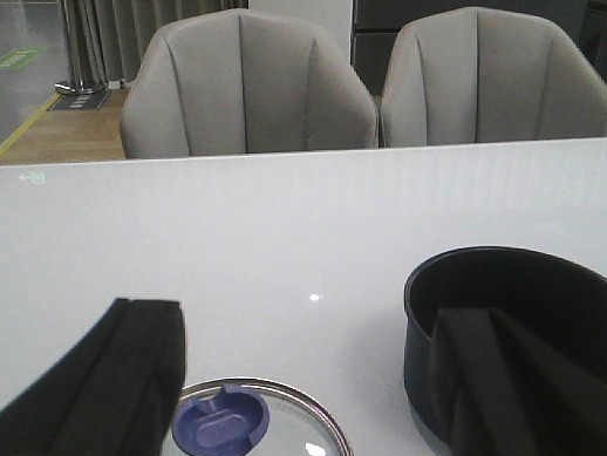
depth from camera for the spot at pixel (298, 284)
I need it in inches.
23.5 in.
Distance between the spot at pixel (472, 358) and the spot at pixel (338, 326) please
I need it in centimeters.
44.4 cm.
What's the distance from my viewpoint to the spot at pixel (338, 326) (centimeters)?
53.6 cm.
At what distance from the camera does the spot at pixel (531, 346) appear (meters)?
0.093 m.
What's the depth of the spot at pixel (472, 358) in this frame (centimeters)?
9.8 cm.
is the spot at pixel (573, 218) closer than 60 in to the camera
Yes.
